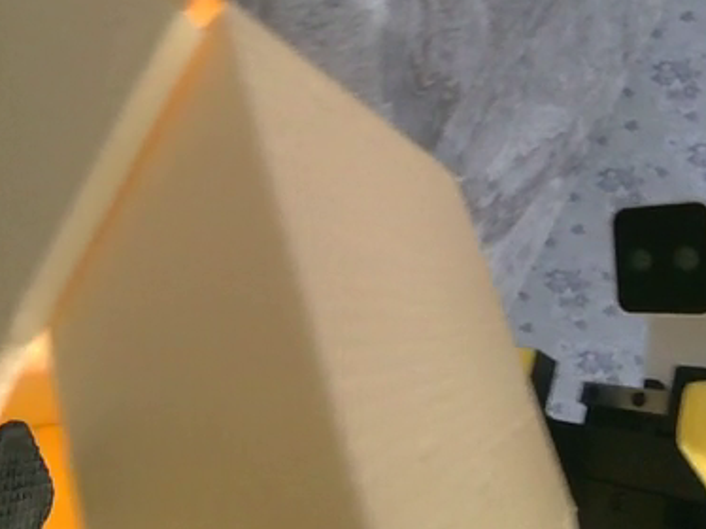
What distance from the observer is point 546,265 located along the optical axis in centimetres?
74.6

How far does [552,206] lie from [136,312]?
1.856 feet

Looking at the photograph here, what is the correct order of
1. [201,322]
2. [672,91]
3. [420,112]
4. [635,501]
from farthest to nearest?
1. [672,91]
2. [420,112]
3. [635,501]
4. [201,322]

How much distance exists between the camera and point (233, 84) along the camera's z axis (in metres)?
0.100

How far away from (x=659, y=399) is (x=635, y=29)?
1.280 feet

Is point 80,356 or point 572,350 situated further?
point 572,350

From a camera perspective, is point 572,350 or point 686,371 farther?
point 572,350

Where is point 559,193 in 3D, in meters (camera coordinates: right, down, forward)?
(0.177, -0.061, 0.626)

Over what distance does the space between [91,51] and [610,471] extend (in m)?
0.229

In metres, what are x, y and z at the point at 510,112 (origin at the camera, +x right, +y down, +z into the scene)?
(0.084, -0.081, 0.389)

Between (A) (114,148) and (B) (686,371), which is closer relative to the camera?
(A) (114,148)

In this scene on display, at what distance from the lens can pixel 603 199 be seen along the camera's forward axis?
0.718 meters

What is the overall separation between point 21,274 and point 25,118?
2.2 cm

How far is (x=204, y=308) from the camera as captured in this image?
10.0cm

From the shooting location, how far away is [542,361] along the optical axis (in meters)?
0.283

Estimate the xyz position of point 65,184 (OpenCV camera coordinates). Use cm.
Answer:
(-3.9, -1.1, 10.1)

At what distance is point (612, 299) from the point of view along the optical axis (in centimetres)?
72.3

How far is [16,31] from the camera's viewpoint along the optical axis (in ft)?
0.351

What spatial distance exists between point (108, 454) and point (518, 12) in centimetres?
27.9

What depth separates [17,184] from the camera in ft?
0.342

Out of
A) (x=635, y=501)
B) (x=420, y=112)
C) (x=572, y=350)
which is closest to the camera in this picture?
(x=635, y=501)

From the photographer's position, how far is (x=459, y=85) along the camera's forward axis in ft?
1.010
